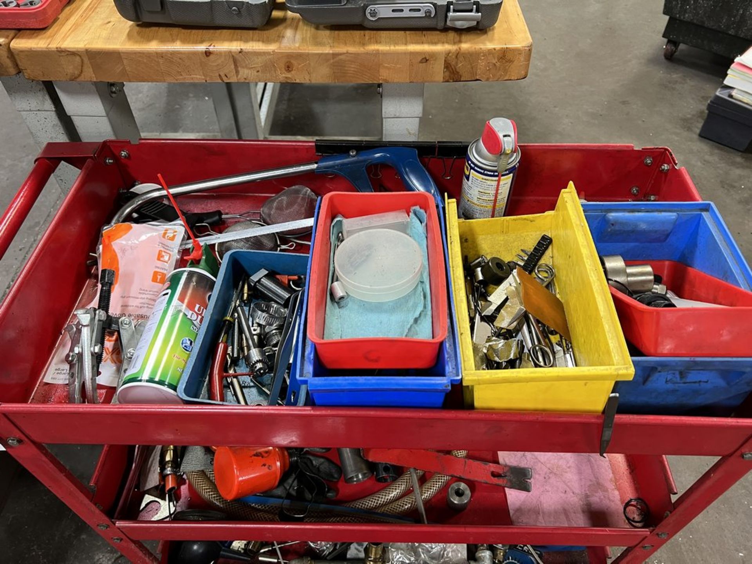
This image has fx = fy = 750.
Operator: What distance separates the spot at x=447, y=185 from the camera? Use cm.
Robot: About 96.3 cm
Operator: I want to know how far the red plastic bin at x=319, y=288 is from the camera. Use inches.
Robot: About 28.2 in
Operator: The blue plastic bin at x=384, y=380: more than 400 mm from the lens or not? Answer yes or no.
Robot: Yes
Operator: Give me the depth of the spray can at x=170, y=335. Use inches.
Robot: About 30.1 in
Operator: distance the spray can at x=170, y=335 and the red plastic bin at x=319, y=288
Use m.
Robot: About 0.171 m
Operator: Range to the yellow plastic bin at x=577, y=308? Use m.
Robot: About 0.758 m
